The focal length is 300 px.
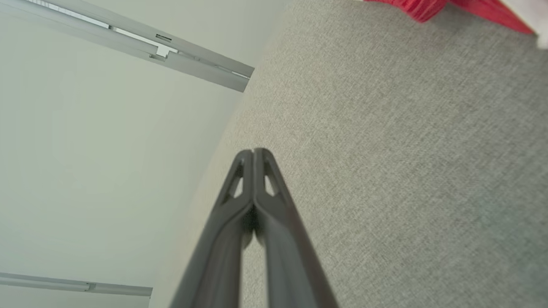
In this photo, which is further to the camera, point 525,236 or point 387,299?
point 387,299

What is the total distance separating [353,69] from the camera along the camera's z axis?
0.219 metres

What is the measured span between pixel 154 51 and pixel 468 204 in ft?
2.272

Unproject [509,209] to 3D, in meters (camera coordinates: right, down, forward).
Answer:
(0.092, 0.022, 0.127)

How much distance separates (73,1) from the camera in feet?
1.846

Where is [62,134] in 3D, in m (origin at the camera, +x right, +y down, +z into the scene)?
(-0.558, -0.050, 0.739)

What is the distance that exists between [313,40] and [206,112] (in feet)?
1.843

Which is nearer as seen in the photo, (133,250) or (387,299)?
(387,299)

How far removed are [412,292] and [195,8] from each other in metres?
0.662

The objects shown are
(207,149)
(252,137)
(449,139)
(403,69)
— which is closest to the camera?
(449,139)

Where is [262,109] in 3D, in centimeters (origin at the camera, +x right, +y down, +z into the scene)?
(-1.3, -5.1, 34.2)

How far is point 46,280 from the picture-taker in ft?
3.541

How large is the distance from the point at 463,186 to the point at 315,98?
0.437 ft

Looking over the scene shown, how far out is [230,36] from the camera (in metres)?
0.691

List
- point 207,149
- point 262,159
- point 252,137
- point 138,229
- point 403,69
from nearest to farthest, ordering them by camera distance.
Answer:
point 262,159 → point 403,69 → point 252,137 → point 207,149 → point 138,229

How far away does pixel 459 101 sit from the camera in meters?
0.150

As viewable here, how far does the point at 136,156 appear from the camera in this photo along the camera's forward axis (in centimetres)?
83.2

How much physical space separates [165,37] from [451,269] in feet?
2.265

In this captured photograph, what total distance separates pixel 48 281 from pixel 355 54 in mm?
1375

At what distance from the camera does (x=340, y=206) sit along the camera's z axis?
200mm

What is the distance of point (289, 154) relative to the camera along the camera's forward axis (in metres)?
0.264

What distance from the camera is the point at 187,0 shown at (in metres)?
0.621
